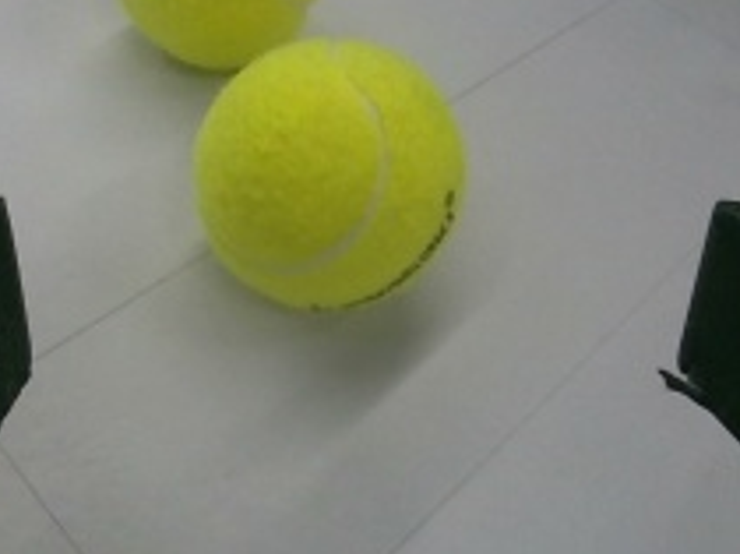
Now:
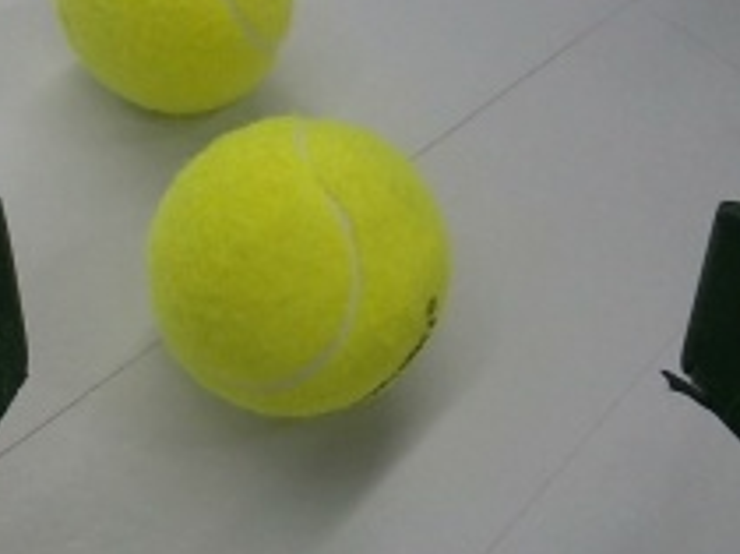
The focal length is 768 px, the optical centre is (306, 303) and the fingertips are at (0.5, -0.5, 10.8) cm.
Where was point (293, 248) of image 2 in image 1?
[328, 132]
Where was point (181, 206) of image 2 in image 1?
[227, 107]
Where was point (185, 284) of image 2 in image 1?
[231, 170]
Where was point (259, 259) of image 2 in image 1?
[297, 141]
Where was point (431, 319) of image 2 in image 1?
[449, 212]
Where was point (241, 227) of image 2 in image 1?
[281, 116]
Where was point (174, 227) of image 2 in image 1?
[221, 125]
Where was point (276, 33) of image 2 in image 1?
out of view
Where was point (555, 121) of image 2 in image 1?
[562, 85]
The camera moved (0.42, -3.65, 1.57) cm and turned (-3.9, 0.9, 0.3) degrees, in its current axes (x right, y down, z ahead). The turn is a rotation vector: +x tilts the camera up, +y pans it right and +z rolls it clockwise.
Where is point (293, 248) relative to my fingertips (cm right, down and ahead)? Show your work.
In image 1: (328, 132)
Lens distortion: small
Without the rotation = (328, 132) rotated by (3.9, -0.9, -0.3) degrees = (315, 76)
Shift in y = 76 - 248 = -172 px
Pixels from centre = 76 - 303 = -227 px
Depth = (focal length · move down - pixels from centre · move ahead) / shift = (768 · (-3.65) - (-227) · 1.57) / (-172) = (-2803.2 - (-356.39)) / (-172) = -2446.81 / (-172) = 14.2 cm
Right of the camera = (x - centre x) · depth / focal length = (293 - 306) · 14.2 / 768 = -0.2 cm
Down from the camera = (y - centre y) · depth / focal length = (248 - 303) · 14.2 / 768 = -1.0 cm
Offset = (right, down, depth) - fingertips = (-0.2, -1.0, 14.2) - (0.5, -0.5, 10.8) = (-0.7, -0.5, 3.4) cm
Would the fingertips close on that exact spot? no
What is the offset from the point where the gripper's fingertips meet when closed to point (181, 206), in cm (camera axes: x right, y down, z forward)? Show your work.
In image 1: (227, 107)
Lens distortion: small
Without the rotation = (227, 107) rotated by (3.9, -0.9, -0.3) degrees = (212, 50)
Shift in y = 50 - 206 = -156 px
Pixels from centre = 50 - 303 = -253 px
Depth = (focal length · move down - pixels from centre · move ahead) / shift = (768 · (-3.65) - (-253) · 1.57) / (-156) = (-2803.2 - (-397.21)) / (-156) = -2405.99 / (-156) = 15.4 cm
Right of the camera = (x - centre x) · depth / focal length = (181 - 306) · 15.4 / 768 = -2.5 cm
Down from the camera = (y - centre y) · depth / focal length = (206 - 303) · 15.4 / 768 = -1.9 cm
Offset = (right, down, depth) - fingertips = (-2.5, -1.9, 15.4) - (0.5, -0.5, 10.8) = (-3.0, -1.4, 4.6) cm
Would the fingertips close on that exact spot? no
